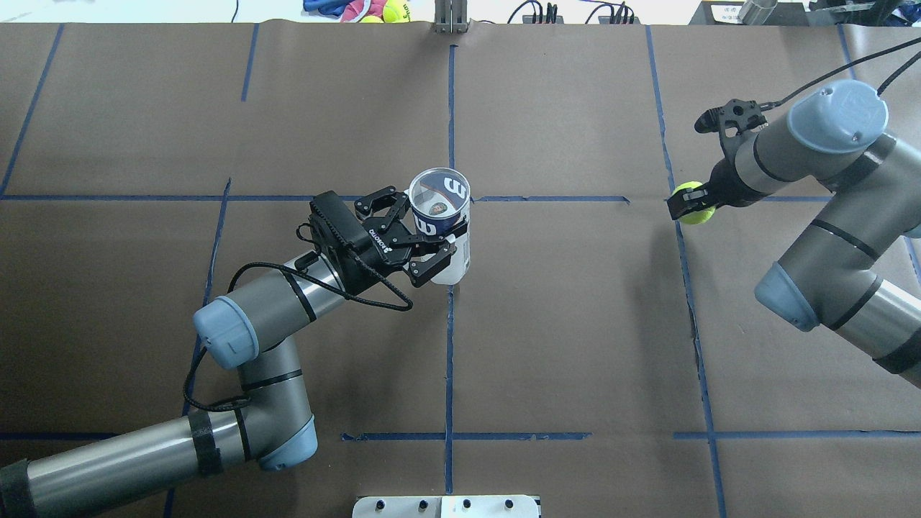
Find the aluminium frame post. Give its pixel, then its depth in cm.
(451, 16), 99.2 cm
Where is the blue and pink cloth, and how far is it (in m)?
(349, 9), 1.169 m
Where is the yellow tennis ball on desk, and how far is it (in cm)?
(393, 11), 111.5 cm
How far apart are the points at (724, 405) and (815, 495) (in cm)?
16.9
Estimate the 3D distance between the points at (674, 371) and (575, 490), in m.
0.239
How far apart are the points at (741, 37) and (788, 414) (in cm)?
74.5
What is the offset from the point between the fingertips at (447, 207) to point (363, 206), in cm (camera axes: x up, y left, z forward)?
-0.2, 10.8, -2.6
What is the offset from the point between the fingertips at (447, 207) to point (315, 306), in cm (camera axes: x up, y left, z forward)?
-12.2, 14.6, -10.7
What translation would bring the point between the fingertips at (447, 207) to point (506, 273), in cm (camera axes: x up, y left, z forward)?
-9.4, -9.3, 17.6
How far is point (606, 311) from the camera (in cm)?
82.4
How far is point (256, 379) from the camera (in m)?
0.619
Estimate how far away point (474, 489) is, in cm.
72.8
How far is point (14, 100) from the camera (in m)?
0.962
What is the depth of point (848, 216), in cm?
53.7
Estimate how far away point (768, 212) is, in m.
0.892
